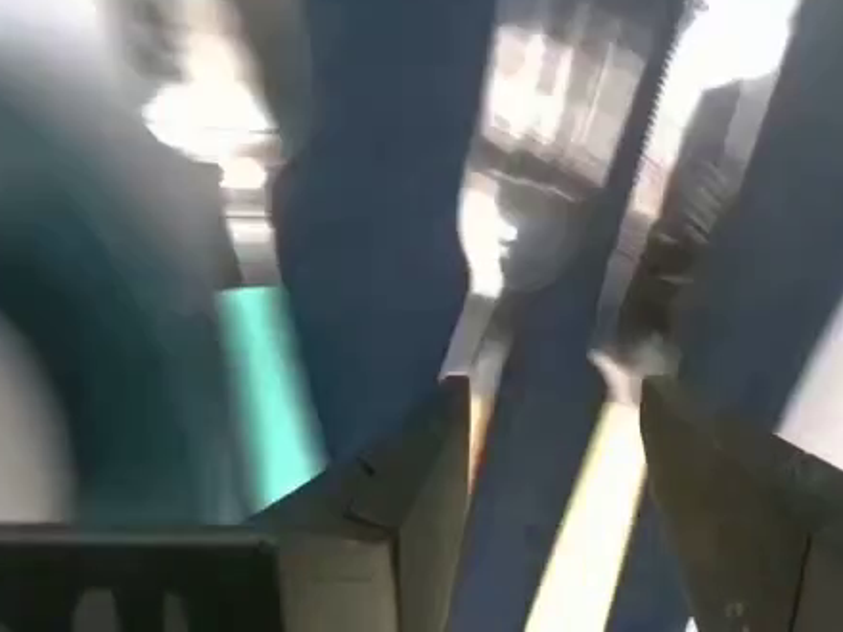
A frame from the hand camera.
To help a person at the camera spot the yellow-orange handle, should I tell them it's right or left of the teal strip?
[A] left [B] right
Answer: B
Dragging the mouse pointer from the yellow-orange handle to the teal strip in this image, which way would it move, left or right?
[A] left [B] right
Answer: A
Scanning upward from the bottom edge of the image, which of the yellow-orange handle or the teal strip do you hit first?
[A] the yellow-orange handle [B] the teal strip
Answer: A
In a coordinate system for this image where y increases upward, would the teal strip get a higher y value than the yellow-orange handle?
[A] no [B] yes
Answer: B
